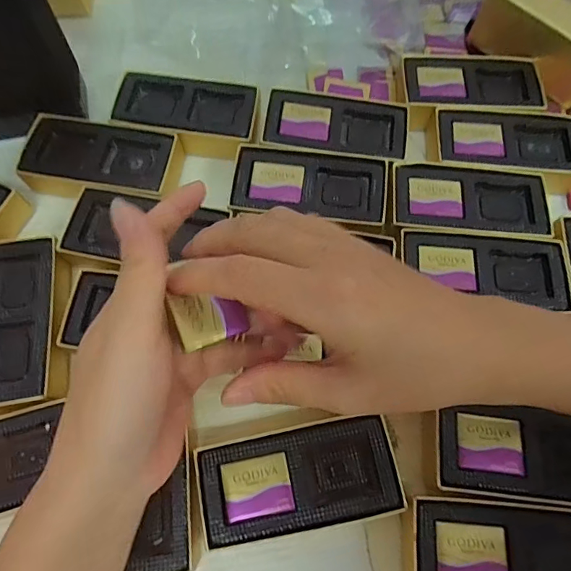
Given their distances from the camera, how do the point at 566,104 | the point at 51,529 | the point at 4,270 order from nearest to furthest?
the point at 51,529, the point at 4,270, the point at 566,104

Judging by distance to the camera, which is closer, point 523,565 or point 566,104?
point 523,565

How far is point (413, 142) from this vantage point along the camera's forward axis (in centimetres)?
35.2

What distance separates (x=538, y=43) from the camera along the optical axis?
0.381 metres

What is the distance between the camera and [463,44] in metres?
0.424

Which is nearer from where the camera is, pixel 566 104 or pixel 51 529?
pixel 51 529

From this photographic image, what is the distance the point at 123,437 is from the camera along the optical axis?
6.20 inches

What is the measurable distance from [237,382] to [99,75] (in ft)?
1.145

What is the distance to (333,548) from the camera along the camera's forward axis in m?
0.278

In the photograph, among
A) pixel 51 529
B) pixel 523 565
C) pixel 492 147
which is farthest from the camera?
pixel 492 147

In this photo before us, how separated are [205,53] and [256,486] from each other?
366 mm

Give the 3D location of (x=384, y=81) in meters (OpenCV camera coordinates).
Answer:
(0.089, -0.183, 0.403)

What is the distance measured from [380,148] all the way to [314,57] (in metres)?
0.126

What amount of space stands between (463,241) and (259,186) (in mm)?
153

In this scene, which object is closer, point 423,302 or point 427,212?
point 423,302

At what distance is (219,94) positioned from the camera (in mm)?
368

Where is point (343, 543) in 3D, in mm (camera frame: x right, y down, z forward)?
(36, 160, 279)

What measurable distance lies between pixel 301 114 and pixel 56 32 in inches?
7.82

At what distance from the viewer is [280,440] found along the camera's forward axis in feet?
0.888

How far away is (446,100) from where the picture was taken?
375mm

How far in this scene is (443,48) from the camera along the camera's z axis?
1.375ft

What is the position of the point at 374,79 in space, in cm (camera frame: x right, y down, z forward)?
(7.9, -18.5, 40.4)

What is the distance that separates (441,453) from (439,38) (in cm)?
36.8
